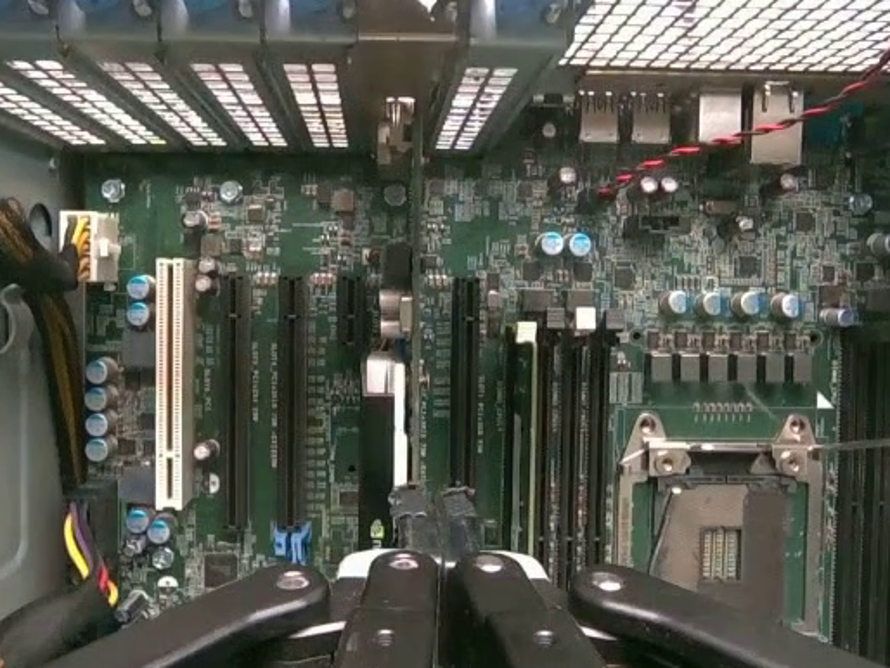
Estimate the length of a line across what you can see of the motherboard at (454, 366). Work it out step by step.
Actual size ≈ 27.5 cm
Edge pixels: (88, 354), (840, 379)
Size in the image = √((840 - 88)² + (379 - 354)²) = 752 px
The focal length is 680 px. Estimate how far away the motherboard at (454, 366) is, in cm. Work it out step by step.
Depth = focal length · actual size / size in the image = 680 · 27.5 / 752 = 24.9 cm
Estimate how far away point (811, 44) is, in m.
0.189
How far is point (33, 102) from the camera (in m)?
0.179
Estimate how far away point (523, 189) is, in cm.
24.6
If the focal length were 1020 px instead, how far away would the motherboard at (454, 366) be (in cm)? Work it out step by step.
Depth = focal length · actual size / size in the image = 1020 · 27.5 / 752 = 37.3 cm
